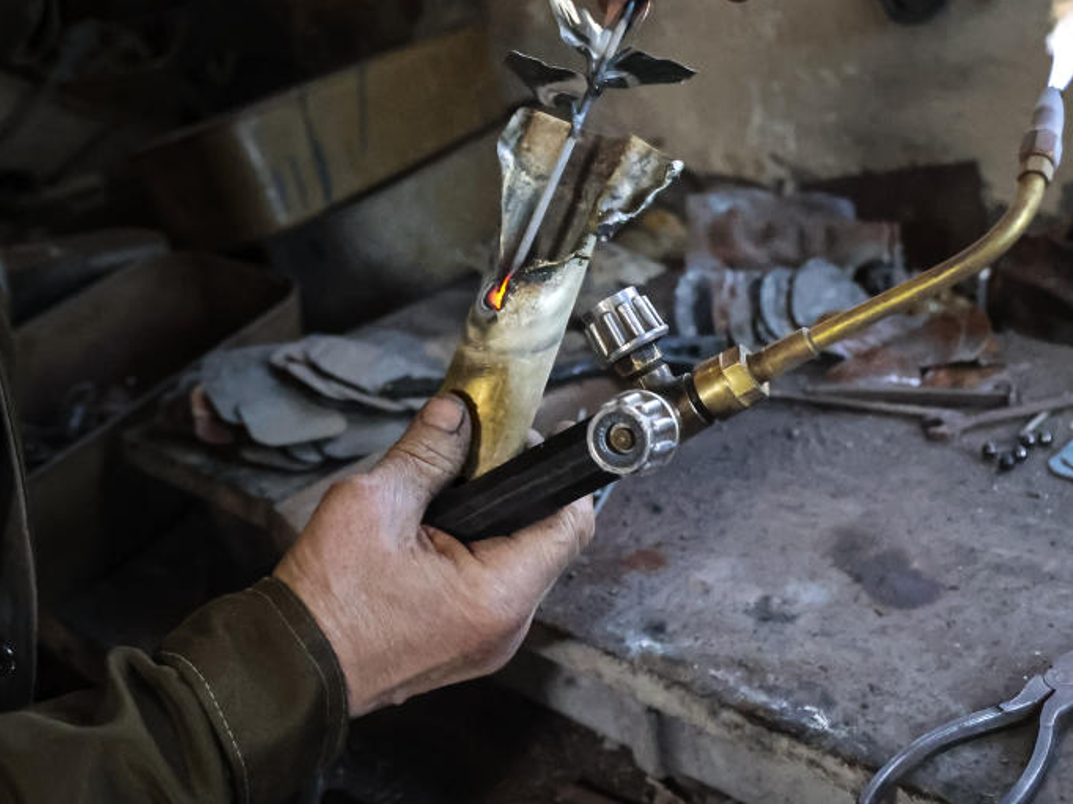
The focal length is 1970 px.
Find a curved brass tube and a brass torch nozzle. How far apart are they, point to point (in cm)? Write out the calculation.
Curved brass tube: pixel (905, 291), depth ≈ 87.2 cm
Brass torch nozzle: pixel (804, 345), depth ≈ 87.8 cm
Difference across the image ≈ 5.0 cm
Depth difference = 87.8 - 87.2 = 0.6 cm
Straight-line distance = √(difference across the image² + depth difference²) = √(5.0² + 0.6²) = 5.0 cm
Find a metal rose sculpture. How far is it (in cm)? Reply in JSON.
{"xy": [603, 47], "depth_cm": 93.7}
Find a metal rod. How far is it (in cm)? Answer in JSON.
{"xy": [575, 131], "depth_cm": 92.4}
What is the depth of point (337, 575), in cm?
92.0
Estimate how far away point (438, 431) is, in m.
0.957
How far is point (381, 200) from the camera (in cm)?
178.9
